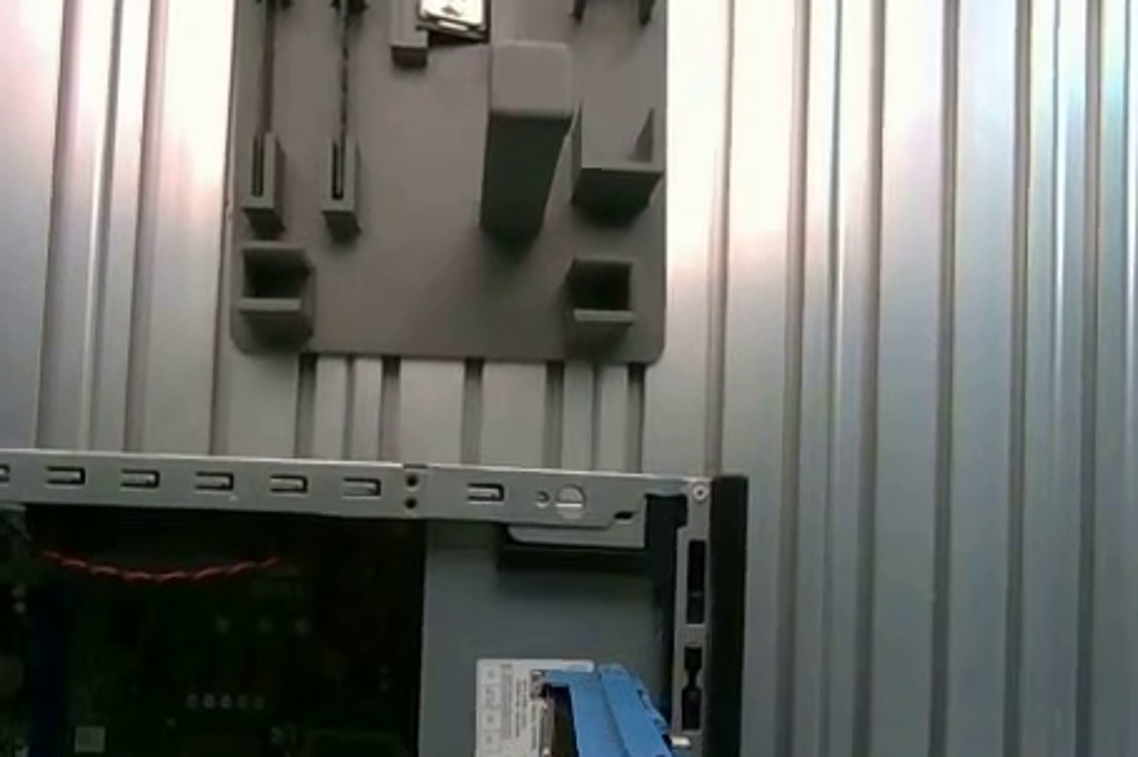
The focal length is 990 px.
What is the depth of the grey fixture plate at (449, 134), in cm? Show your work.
Real size ≈ 20.6 cm
Opposite edges: (232, 132), (666, 138)
Size in pixels = √((666 - 232)² + (138 - 132)²) = 434 px
Depth = focal length · real size / size in pixels = 990 · 20.6 / 434 = 47.0 cm
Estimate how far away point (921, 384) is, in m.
0.506
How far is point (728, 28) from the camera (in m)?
0.505
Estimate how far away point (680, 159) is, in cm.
49.9
